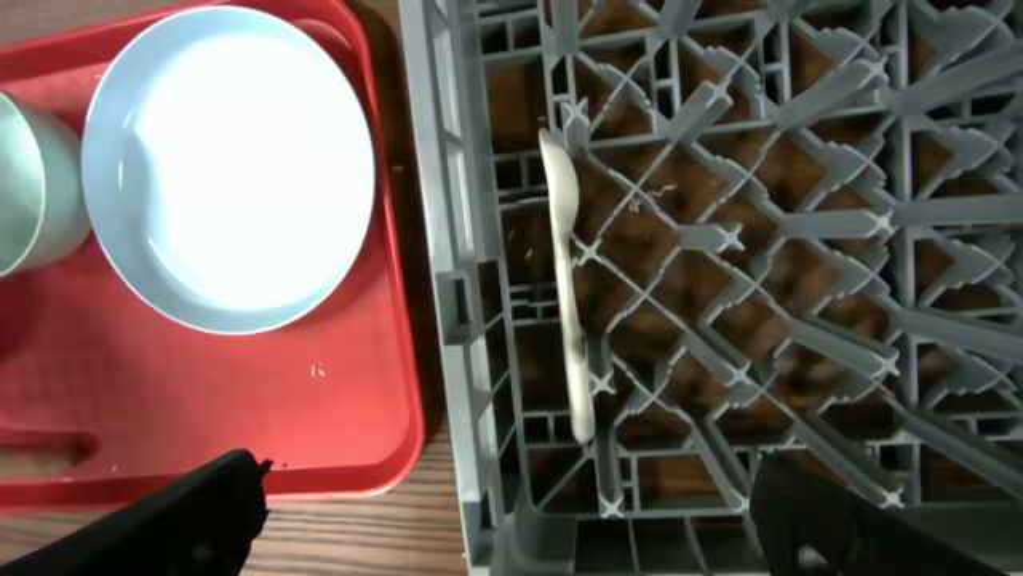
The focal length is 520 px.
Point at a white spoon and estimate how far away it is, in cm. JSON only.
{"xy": [569, 288], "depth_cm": 24.3}
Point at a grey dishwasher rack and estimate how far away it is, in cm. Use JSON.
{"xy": [464, 320], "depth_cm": 21.3}
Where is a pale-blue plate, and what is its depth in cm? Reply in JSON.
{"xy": [224, 168], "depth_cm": 31.4}
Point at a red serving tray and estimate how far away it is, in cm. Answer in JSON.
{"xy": [240, 399], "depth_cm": 33.1}
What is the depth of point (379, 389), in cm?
31.5
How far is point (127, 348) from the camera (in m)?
0.34
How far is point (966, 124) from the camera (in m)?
0.24
